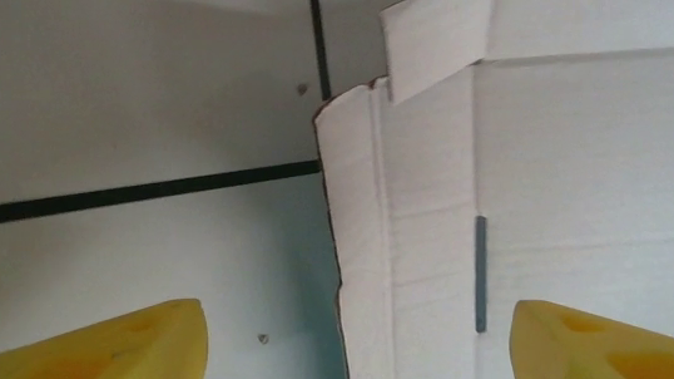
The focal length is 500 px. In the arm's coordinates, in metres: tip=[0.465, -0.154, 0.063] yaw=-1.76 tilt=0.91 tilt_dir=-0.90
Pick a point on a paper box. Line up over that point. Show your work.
Paper box: at (565, 103)
Where the gripper would land: (238, 298)
Offset right in the picture ≈ 0.066 m
Offset up in the picture ≈ 0.052 m
Picture right, in the arm's axes = (cos(yaw), sin(yaw)) = (cos(-1.76), sin(-1.76)) = (-0.188, -0.982)
Picture up, in the arm's axes = (-sin(yaw), cos(yaw)) = (0.982, -0.188)
Move = offset right × picture right + offset up × picture up = 0.066 × (-0.188, -0.982) + 0.052 × (0.982, -0.188) = (0.039, -0.075) m
Target = tip + move = (0.465, -0.154) + (0.039, -0.075) = (0.504, -0.229) m
Length of the move = √(0.039² + (-0.075)²) = 0.085 m
Lined up before the move (within 0.02 m)? 0.085 ≥ 0.02, so no
